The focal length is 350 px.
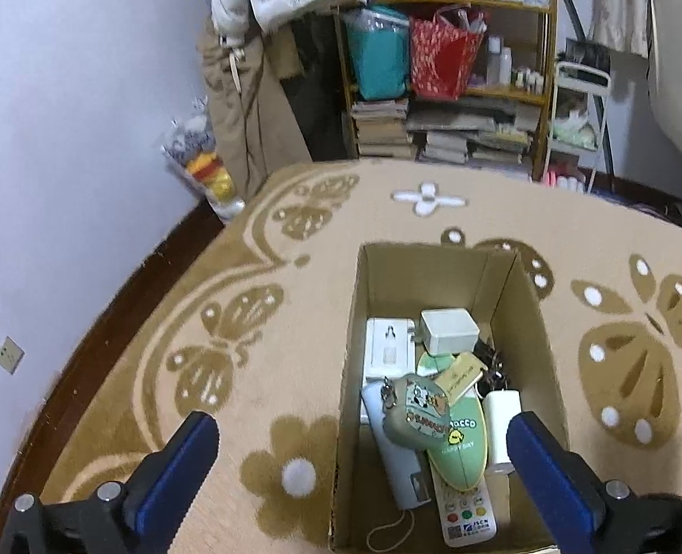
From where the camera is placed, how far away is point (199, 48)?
3.123 ft

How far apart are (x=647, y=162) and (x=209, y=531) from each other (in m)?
1.80

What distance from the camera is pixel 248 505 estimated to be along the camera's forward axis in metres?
0.26

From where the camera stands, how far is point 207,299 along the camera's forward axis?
0.46 meters

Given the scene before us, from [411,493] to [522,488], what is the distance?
9.3 cm

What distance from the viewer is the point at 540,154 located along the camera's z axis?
103.3 cm

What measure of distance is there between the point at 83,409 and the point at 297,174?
3.526ft

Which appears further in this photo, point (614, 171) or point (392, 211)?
point (614, 171)

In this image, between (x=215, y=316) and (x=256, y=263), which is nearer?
(x=215, y=316)

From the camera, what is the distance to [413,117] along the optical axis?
1.15 metres

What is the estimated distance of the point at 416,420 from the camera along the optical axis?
23.6 cm

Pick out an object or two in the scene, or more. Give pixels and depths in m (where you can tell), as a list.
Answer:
- open cardboard box [533,307]: 0.250 m
- white flat box [388,341]: 0.340 m
- white charger cube [448,330]: 0.320 m
- white cylinder [499,427]
- purple wall [53,169]
- green cartoon pouch [417,407]: 0.244 m

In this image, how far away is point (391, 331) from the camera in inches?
13.71

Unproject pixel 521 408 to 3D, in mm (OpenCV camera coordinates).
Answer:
(148, 106, 248)

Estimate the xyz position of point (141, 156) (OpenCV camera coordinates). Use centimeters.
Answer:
(-69.8, -43.7, 104.3)

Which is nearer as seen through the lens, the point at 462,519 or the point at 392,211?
the point at 462,519

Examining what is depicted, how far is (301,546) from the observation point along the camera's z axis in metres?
0.23

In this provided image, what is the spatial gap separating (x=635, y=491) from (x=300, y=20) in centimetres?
144.2
